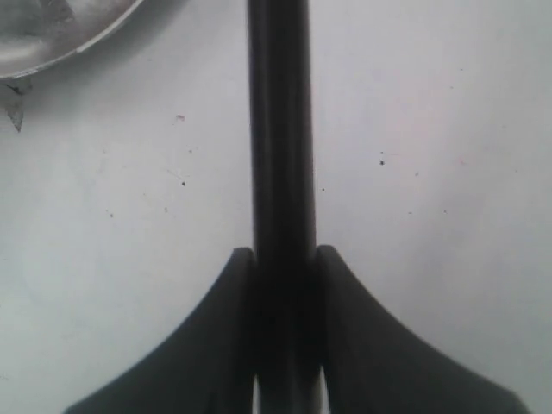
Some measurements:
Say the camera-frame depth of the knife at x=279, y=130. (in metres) 0.108 metres.
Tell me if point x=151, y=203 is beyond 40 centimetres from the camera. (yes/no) No.
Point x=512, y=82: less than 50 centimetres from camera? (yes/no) Yes.
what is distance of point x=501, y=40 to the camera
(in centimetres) 22.7 centimetres.
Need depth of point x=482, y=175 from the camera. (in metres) 0.229 metres.
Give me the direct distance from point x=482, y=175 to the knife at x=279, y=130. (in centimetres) 16.3 centimetres.
